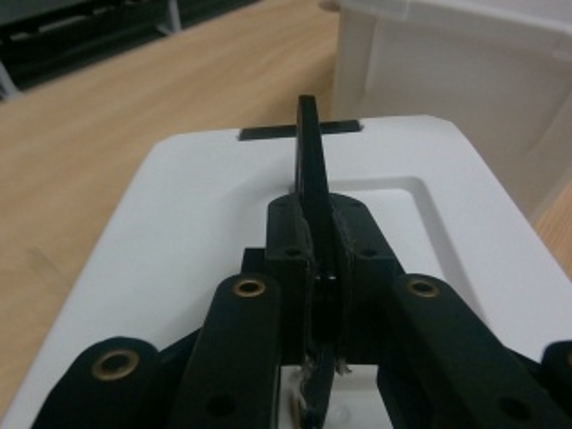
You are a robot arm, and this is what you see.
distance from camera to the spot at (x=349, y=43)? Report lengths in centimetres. 22.7
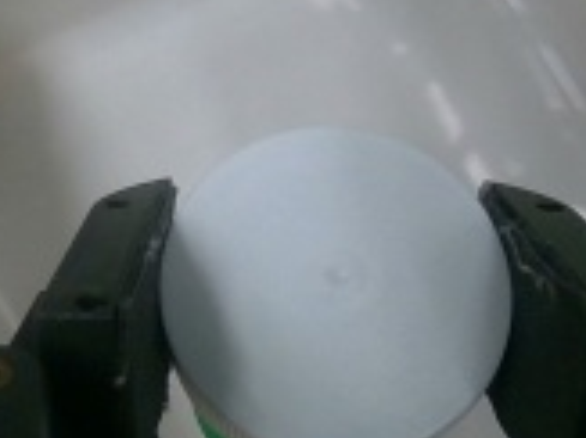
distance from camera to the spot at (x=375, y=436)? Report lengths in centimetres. 7.7
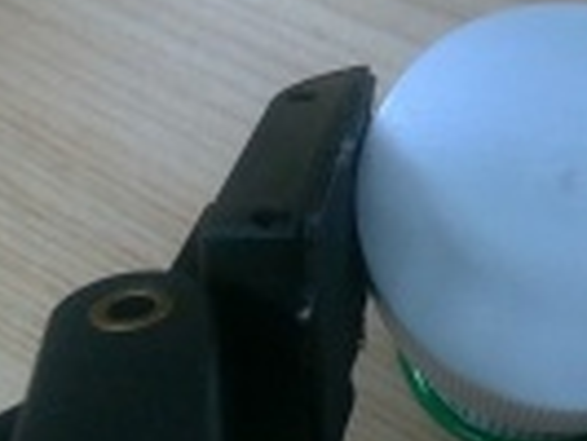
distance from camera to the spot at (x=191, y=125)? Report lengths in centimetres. 15.7
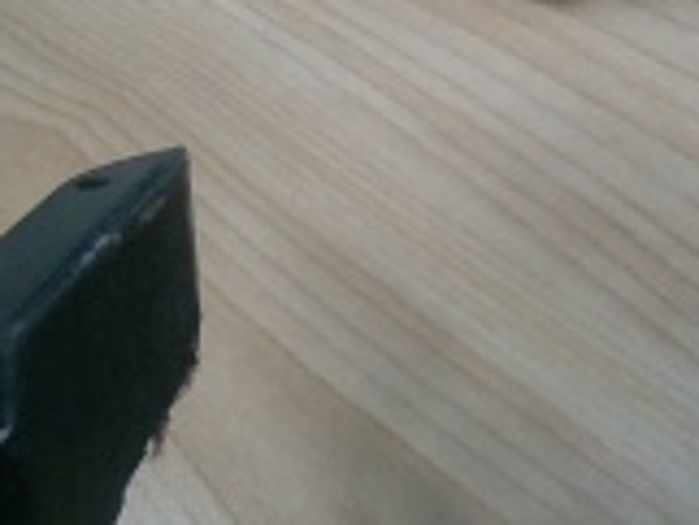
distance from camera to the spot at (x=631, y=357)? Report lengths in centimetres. 12.8
